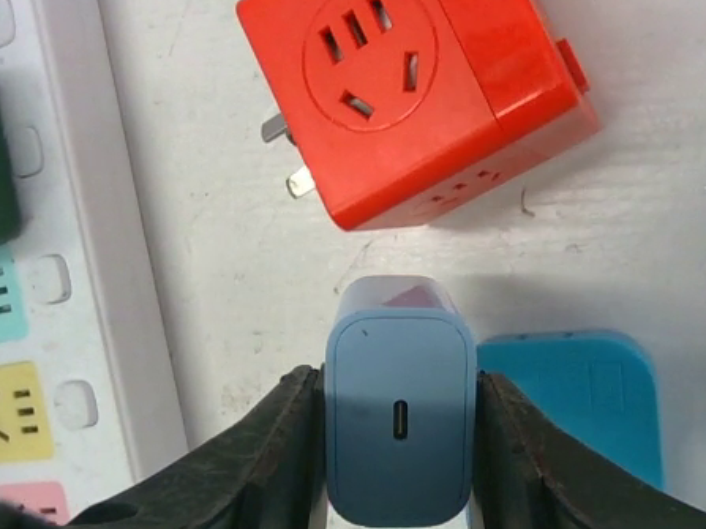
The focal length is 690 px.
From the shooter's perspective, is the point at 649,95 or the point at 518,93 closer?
the point at 518,93

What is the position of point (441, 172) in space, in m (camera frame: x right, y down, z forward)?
(0.019, -0.019, 0.145)

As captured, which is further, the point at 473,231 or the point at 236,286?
the point at 236,286

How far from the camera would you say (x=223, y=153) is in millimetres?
236

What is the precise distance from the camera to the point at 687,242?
0.579ft

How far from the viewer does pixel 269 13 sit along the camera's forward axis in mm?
157

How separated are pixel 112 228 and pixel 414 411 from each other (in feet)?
0.477

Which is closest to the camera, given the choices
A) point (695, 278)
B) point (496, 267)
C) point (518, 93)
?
point (518, 93)

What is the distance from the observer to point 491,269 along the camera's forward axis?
20.0 centimetres

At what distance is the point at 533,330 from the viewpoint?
19.6cm

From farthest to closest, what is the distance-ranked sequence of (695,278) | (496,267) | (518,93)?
(496,267) > (695,278) > (518,93)

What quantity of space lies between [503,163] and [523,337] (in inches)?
2.12

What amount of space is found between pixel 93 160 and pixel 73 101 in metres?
0.019

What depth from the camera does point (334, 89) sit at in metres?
0.151

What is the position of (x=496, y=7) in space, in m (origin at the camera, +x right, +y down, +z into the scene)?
(0.029, -0.051, 0.136)

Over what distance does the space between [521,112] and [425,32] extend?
2.6 cm

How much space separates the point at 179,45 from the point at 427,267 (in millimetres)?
114

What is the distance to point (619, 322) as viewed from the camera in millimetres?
185

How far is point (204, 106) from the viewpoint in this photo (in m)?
0.237

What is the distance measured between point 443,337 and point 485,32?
6.2 cm

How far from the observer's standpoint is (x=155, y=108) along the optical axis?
246mm

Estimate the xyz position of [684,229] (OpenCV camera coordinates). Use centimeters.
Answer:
(8.9, -0.9, 17.7)

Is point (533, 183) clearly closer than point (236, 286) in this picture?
Yes
